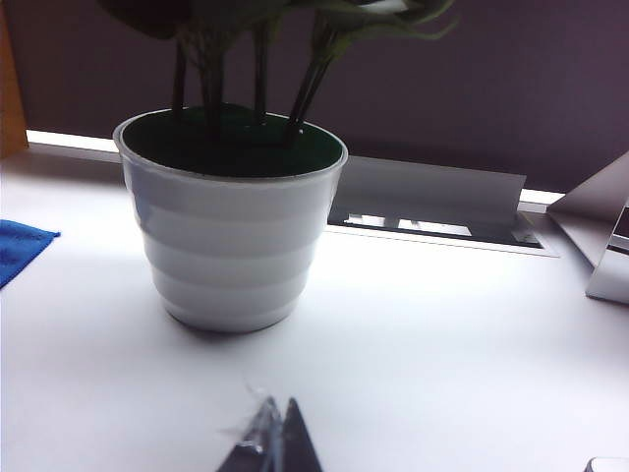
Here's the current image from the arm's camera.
[INFO] gripper lateral delta to the blue cloth @ (x=17, y=248): 27.0 centimeters left
[INFO] the ribbed plant pot @ (x=231, y=236) horizontal side vs hand: left
[INFO] the blue cloth @ (x=17, y=248) forward offset from the jaw tips along the gripper's axis: 28.3 centimeters
[INFO] forward reach from the gripper tips to the ribbed plant pot @ (x=231, y=236): 18.4 centimeters
